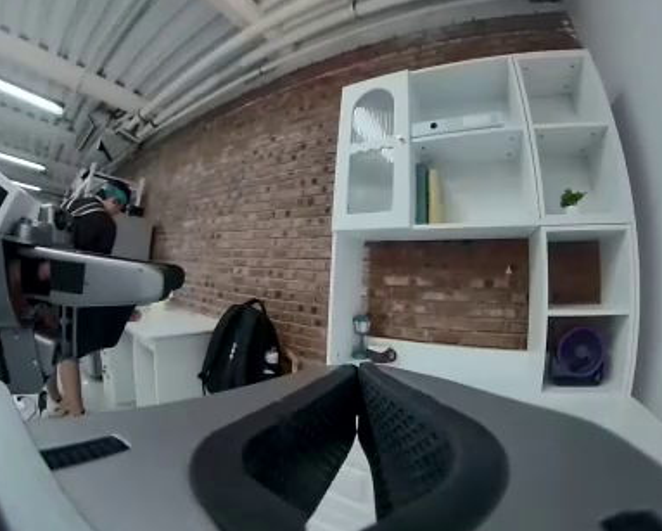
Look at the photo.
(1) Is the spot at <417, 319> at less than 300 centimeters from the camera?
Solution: Yes
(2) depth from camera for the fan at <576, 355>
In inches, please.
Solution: About 24.1 inches
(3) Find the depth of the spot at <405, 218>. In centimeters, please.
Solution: About 85.7 centimeters
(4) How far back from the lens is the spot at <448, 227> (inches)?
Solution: About 31.2 inches
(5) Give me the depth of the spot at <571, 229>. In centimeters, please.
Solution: About 59.4 centimeters
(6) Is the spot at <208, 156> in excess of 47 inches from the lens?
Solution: Yes
